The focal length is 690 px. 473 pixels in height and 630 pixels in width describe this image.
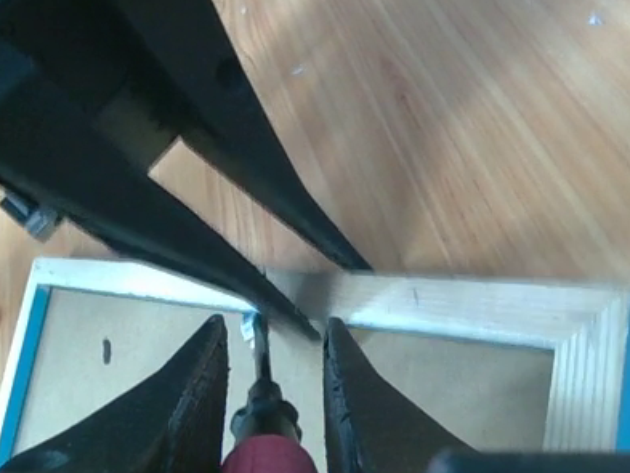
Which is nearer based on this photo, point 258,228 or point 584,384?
point 584,384

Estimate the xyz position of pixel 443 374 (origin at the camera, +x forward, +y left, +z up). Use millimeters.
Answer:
(182, -34, -36)

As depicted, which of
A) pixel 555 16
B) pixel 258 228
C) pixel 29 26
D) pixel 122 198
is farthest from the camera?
pixel 258 228

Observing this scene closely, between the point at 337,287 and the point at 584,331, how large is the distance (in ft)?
0.254

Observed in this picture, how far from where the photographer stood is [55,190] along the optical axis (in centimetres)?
14.8

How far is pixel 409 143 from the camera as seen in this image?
0.225 m

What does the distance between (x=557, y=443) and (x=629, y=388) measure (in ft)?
0.062

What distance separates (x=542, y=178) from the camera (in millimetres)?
186

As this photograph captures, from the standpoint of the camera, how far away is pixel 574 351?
14.8cm

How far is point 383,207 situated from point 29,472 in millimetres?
170

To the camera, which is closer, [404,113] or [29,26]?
[29,26]

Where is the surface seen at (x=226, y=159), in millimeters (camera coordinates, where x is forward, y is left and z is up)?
(191, 24, 21)

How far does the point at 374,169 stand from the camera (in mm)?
234

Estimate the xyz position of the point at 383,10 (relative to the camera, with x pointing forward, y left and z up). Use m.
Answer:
(0.250, -0.025, 0.082)

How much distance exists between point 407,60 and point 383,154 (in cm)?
3.4

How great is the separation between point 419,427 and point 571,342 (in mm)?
75

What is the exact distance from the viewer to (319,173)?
0.253 meters

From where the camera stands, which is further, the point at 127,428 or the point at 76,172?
the point at 76,172

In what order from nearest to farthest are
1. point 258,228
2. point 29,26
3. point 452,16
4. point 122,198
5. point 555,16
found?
1. point 29,26
2. point 122,198
3. point 555,16
4. point 452,16
5. point 258,228

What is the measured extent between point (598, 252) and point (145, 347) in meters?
0.196

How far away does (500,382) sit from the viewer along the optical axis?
16.9 centimetres

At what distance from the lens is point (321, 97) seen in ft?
0.865

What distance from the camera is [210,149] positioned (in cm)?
19.5
